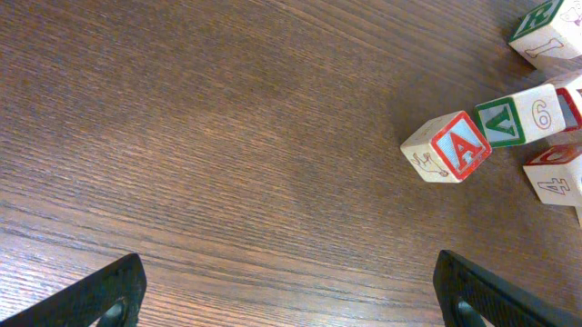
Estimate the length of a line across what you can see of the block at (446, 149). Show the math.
True span ≈ 4.0 cm
Edges: (418, 171), (476, 127)
Span in pixels = √((476 - 418)² + (171 - 127)²) = 73 px
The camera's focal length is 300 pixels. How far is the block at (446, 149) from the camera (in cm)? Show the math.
Depth = focal length · true span / span in pixels = 300 · 4.0 / 73 = 16.4 cm
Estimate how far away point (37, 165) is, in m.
0.153
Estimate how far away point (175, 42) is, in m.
0.168
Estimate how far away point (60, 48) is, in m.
0.157
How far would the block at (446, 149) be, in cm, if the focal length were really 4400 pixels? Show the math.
Depth = focal length · true span / span in pixels = 4400 · 4.0 / 73 = 241.1 cm
